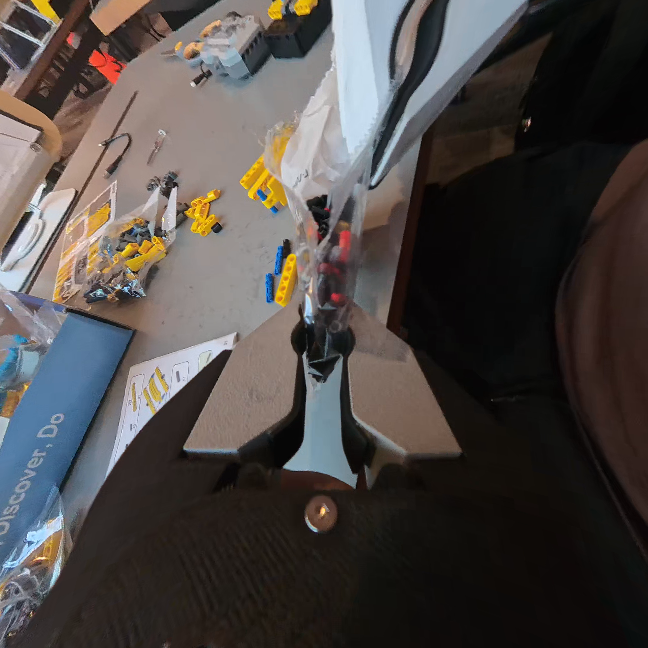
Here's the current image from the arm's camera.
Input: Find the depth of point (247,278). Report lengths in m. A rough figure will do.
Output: 0.23
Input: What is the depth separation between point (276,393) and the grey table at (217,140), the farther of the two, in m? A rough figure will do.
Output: 0.25
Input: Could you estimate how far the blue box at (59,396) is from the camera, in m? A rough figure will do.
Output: 0.23
